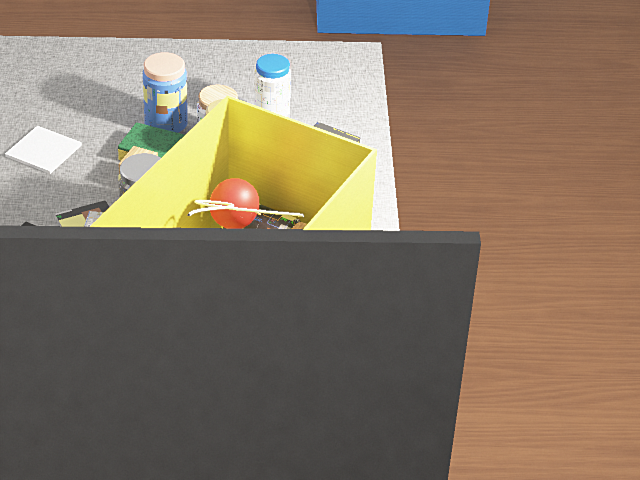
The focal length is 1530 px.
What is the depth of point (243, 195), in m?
2.302
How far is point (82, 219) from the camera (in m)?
2.452
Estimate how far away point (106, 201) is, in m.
2.489
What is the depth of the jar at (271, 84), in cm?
257.9
